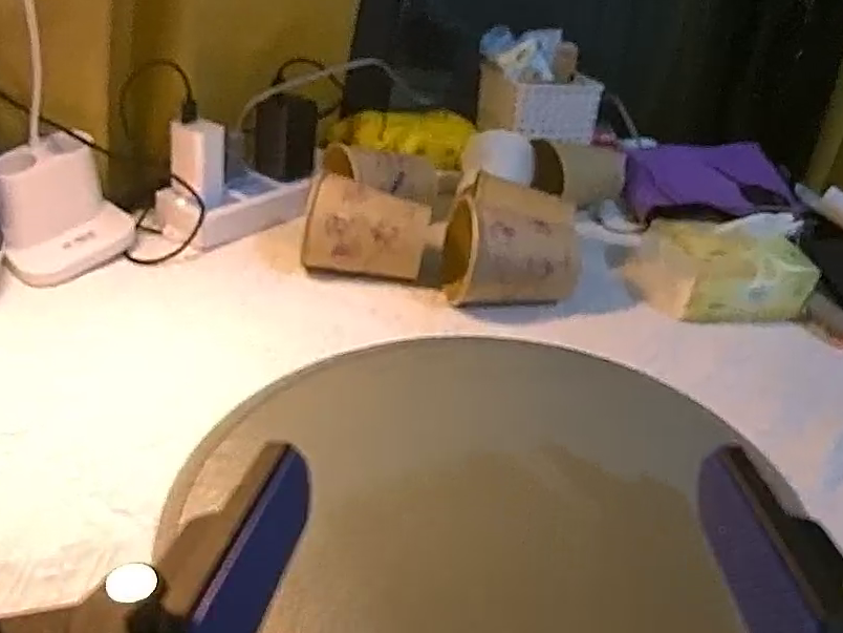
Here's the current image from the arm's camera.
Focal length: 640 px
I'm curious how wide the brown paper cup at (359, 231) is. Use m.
0.082
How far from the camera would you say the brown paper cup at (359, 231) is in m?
0.423
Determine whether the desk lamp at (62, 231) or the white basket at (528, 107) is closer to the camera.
desk lamp
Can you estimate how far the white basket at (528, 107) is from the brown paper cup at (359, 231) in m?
0.240
